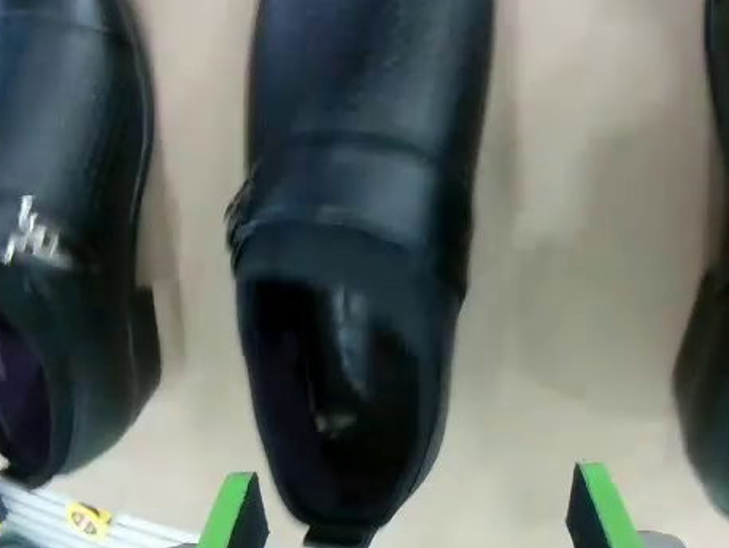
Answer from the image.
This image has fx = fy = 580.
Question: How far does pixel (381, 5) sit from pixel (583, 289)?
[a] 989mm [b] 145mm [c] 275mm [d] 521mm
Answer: [b] 145mm

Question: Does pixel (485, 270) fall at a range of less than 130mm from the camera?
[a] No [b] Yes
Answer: [a] No

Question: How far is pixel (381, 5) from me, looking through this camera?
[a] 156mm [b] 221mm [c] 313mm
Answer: [a] 156mm

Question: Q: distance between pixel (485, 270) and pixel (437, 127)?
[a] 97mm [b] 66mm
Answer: [a] 97mm

